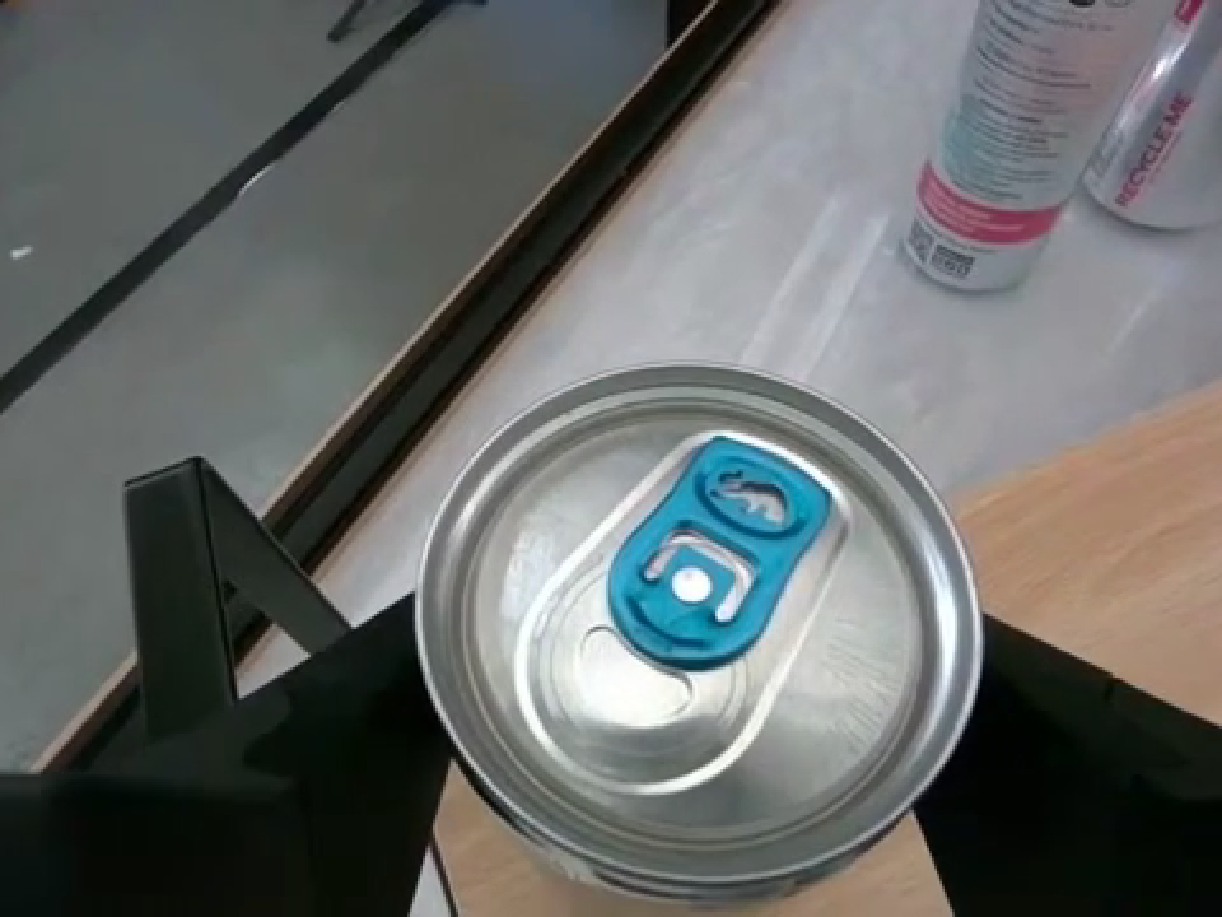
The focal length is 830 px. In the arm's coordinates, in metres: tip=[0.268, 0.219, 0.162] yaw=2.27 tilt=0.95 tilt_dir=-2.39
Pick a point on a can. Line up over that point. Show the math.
Can: pixel (703, 622)
Spot straight below the gripper: (654, 610)
Gap right in the image ~ 0.004 m
Gap up in the image ~ -0.014 m
Image right, in the arm's axes = (cos(yaw), sin(yaw)) = (cos(2.27), sin(2.27)) = (-0.644, 0.765)
Image up, in the arm's axes = (-sin(yaw), cos(yaw)) = (-0.765, -0.644)
Move = gap right * image right + gap up * image up = 0.004 * (-0.644, 0.765) + (-0.014) * (-0.765, -0.644) = (0.008, 0.012) m
New position = tip + move = (0.268, 0.219) + (0.008, 0.012) = (0.276, 0.231) m
Distance to move = sqrt(0.008**2 + 0.012**2) = 0.014 m
Lined up to begin with (within 0.02 m)? 0.014 < 0.02, so yes
